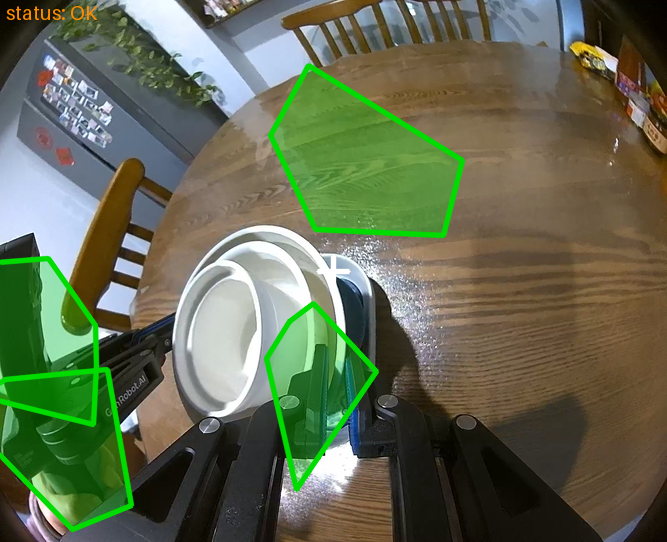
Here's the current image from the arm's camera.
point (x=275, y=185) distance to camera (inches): 12.0
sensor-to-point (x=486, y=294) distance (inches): 6.5
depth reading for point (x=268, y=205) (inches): 11.7
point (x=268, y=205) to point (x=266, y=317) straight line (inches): 8.7
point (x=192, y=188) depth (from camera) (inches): 16.6
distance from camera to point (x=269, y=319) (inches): 4.5
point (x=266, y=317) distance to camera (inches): 4.4
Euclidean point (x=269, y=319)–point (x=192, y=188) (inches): 17.3
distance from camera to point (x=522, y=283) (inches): 6.1
